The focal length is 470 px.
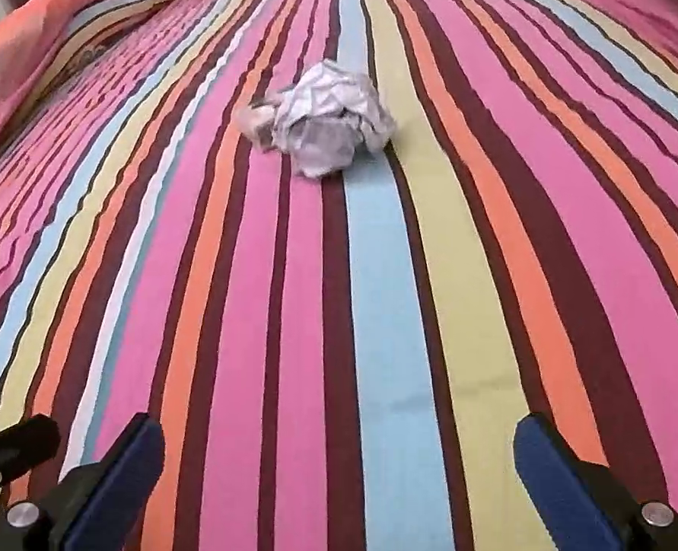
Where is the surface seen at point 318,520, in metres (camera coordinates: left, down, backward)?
(0.008, 0.091, -0.158)

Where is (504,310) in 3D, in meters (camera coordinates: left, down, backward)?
(-0.075, 0.016, -0.201)

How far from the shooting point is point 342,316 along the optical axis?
221mm

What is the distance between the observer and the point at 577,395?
6.52 inches

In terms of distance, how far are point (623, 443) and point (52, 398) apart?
0.941 feet

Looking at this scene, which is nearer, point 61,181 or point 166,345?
point 166,345

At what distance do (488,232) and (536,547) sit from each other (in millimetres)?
156

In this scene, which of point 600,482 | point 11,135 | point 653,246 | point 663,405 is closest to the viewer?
point 600,482

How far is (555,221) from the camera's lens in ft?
0.753

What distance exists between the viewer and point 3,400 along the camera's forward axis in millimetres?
234

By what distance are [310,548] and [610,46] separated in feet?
1.605

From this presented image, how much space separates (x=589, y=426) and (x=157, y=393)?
0.643 feet

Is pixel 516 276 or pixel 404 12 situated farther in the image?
pixel 404 12

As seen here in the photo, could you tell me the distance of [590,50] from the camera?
0.369 meters

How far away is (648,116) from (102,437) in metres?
0.409

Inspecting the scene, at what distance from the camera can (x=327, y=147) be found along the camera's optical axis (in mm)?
283

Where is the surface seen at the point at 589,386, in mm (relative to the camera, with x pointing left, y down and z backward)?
(-102, 44, -167)

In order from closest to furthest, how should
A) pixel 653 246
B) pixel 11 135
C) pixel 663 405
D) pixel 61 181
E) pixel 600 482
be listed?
pixel 600 482, pixel 663 405, pixel 653 246, pixel 61 181, pixel 11 135

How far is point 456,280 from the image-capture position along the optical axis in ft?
0.720

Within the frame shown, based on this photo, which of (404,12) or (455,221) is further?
(404,12)

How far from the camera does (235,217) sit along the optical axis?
29.4 centimetres

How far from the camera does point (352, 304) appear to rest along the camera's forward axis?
0.224m

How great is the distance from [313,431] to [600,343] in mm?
128
